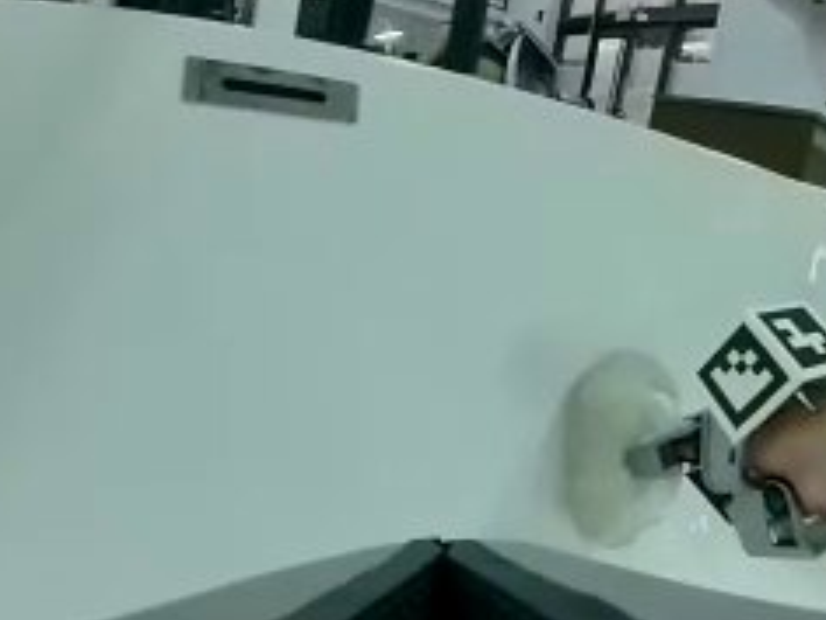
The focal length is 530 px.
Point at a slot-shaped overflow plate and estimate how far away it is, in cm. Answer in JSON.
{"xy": [274, 92], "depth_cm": 31.0}
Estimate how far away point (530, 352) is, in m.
0.441
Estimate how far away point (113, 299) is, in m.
0.292
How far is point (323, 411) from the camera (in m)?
0.367
